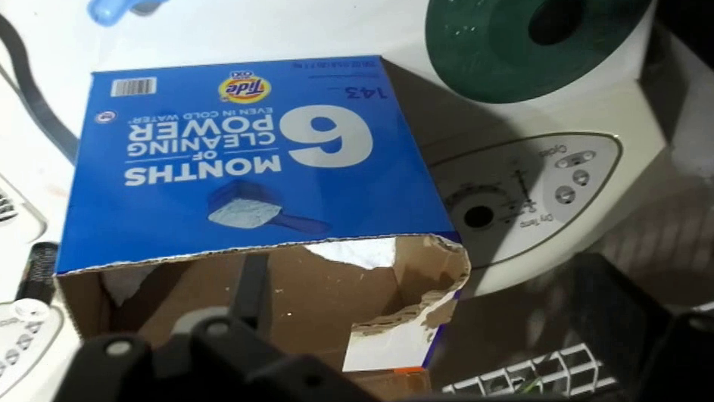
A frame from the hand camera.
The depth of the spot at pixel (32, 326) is 26.4 in.
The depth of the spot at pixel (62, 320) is 26.6 in.
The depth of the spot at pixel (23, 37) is 18.9 in.
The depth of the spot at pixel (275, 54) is 22.0 in.
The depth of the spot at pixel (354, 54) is 22.9 in.
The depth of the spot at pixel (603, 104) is 26.1 in.
